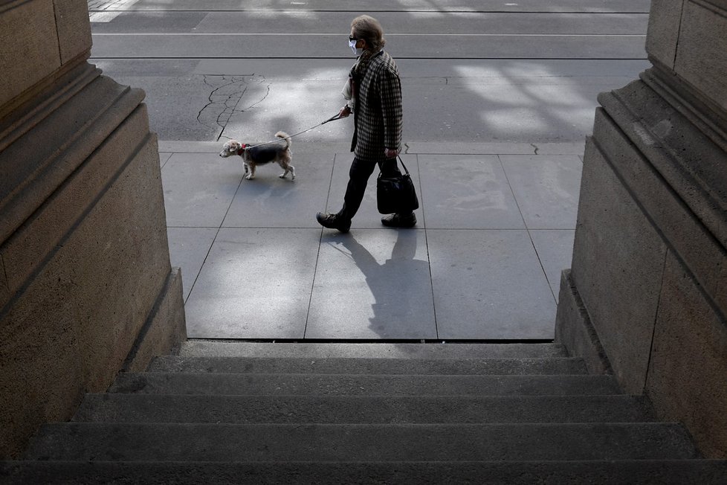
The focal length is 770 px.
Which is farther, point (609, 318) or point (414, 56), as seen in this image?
point (414, 56)

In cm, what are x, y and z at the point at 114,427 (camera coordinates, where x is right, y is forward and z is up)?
(-102, 317, -76)

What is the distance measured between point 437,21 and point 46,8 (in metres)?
15.1

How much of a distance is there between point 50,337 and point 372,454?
1437 mm

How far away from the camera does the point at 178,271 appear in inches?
213

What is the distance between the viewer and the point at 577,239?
5.14 meters

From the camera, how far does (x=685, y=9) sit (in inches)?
143

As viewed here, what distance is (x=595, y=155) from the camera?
463 cm

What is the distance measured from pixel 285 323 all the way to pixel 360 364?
1360 mm

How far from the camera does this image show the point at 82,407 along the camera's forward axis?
3.60m

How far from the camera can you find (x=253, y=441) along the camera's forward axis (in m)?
3.05

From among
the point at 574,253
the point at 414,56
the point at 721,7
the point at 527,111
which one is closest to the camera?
the point at 721,7

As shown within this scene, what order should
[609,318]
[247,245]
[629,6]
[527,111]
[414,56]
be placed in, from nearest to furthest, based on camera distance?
[609,318]
[247,245]
[527,111]
[414,56]
[629,6]

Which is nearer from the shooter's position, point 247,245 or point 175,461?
point 175,461

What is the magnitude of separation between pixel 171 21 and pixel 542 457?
53.9 feet

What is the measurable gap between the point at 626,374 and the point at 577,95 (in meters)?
8.76

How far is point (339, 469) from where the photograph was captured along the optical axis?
2.64m

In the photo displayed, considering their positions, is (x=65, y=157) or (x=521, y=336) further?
(x=521, y=336)

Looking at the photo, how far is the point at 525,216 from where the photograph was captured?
790cm

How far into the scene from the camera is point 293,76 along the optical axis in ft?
42.9

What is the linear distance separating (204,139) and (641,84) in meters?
6.96

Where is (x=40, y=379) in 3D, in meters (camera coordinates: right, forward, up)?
(-1.32, 3.15, -0.56)

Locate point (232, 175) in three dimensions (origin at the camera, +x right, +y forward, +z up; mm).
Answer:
(-1524, 8977, 773)
